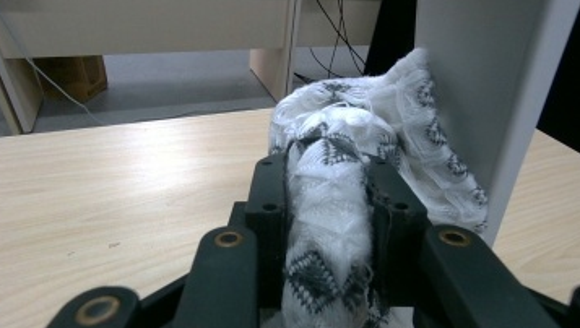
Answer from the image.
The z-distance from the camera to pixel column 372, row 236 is 0.08 meters.
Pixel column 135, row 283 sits 0.27 meters from the camera.
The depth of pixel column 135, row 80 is 1.99 meters.
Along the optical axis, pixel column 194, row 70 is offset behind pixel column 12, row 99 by 0.78 meters.
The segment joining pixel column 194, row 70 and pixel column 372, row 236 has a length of 2.27 meters.
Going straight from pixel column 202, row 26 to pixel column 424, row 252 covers 1.59 meters.
